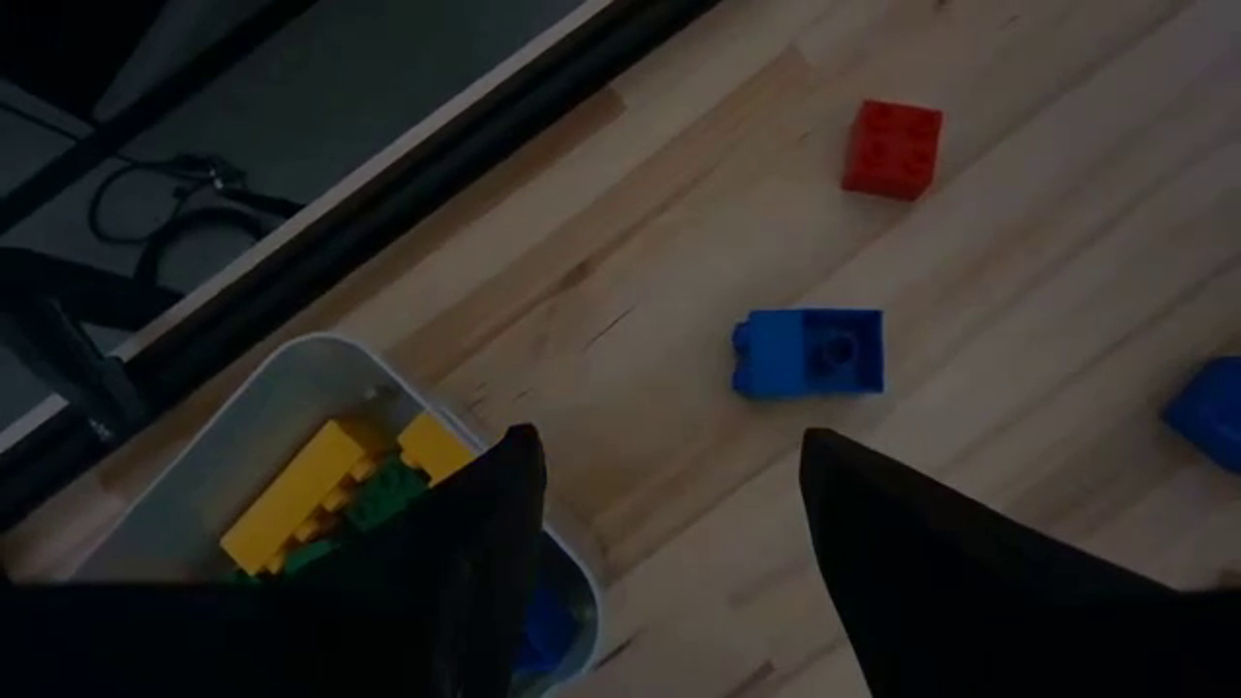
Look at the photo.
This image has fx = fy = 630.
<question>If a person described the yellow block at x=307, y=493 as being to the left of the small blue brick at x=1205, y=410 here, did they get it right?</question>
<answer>yes</answer>
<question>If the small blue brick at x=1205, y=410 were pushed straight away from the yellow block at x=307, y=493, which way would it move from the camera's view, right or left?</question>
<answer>right</answer>
